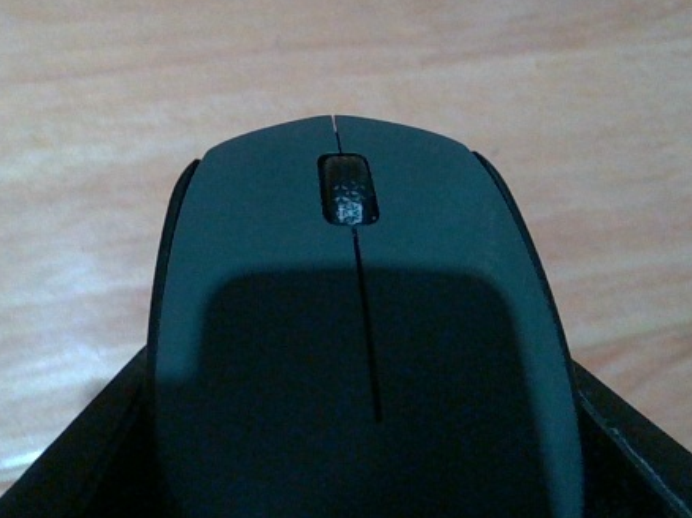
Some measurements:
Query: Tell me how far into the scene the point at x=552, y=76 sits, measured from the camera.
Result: The camera is separated from the point at x=552, y=76 by 15.3 centimetres.
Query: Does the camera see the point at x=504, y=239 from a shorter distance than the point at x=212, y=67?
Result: yes
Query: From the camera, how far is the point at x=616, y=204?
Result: The distance from the camera to the point at x=616, y=204 is 14.3 centimetres.
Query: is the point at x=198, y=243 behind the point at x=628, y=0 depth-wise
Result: no
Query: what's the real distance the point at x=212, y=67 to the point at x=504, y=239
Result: The point at x=212, y=67 and the point at x=504, y=239 are 7.8 centimetres apart.
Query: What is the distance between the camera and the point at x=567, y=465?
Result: The photo places the point at x=567, y=465 at a depth of 7.8 centimetres.
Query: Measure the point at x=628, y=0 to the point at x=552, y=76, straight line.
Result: The straight-line distance between the point at x=628, y=0 and the point at x=552, y=76 is 3.7 centimetres.
